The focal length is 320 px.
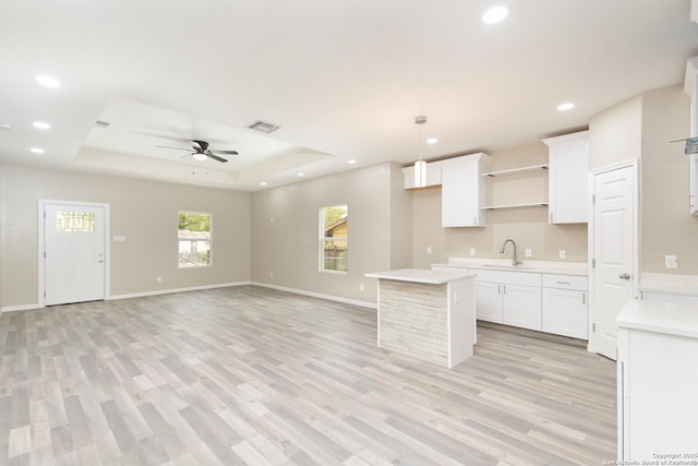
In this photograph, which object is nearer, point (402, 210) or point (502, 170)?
point (502, 170)

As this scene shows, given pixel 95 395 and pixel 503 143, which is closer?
pixel 95 395

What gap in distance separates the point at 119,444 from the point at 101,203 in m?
6.29

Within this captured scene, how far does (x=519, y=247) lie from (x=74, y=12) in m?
5.44

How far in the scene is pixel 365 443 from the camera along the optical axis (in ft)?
6.70

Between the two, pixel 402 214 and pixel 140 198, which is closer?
pixel 402 214

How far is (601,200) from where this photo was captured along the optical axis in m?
3.56

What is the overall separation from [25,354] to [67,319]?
1853 millimetres

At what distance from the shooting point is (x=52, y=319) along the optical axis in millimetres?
5191

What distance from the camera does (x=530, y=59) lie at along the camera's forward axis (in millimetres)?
2539

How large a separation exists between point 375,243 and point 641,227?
3.73 metres

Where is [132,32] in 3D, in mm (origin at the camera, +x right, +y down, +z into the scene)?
(-1470, -1363, 2186)

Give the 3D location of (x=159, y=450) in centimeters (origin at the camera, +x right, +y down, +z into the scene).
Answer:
(-117, 134, 198)

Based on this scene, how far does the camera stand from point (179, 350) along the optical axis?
373 cm

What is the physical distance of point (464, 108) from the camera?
351 cm

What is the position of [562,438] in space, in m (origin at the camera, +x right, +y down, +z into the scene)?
(1.38, 1.32, 2.08)

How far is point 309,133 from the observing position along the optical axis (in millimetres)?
4352

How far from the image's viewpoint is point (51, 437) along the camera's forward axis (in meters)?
2.12

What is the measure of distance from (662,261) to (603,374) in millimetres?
1207

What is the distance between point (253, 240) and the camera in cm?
915

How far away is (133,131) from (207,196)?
11.7ft

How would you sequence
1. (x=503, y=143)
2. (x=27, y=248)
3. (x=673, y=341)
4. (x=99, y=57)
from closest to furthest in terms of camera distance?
(x=673, y=341)
(x=99, y=57)
(x=503, y=143)
(x=27, y=248)

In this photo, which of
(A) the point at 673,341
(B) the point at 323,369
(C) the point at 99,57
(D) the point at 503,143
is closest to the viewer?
(A) the point at 673,341
